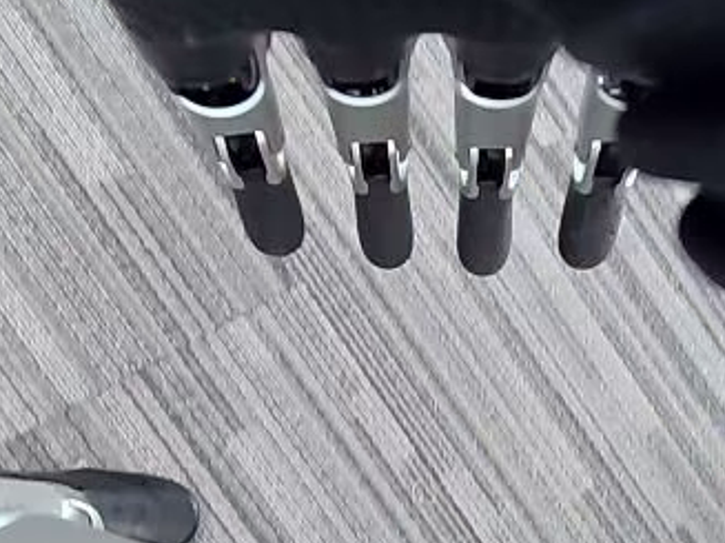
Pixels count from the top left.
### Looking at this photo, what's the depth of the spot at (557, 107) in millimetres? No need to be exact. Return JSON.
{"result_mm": 778}

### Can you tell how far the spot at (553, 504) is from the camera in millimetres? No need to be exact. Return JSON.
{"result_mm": 620}

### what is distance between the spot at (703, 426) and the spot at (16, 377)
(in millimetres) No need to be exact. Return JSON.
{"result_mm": 663}

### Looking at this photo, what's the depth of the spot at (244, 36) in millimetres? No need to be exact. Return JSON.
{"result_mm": 88}

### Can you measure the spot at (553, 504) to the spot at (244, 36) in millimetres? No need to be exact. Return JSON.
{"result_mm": 624}

